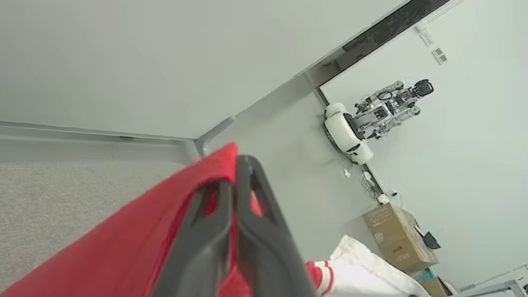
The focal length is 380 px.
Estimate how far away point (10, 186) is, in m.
0.41
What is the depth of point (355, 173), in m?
3.83
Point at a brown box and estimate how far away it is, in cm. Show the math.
Position in the image: (393, 224)
Endpoints: (380, 206), (416, 270)
Apparent size = √((416 − 380)² + (270 − 206)²) = 73 px
Actual size ≈ 55.4 cm
Depth = focal length × actual size ÷ apparent size = 380 × 55.4 ÷ 73 = 288.4 cm
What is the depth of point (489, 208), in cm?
336.4
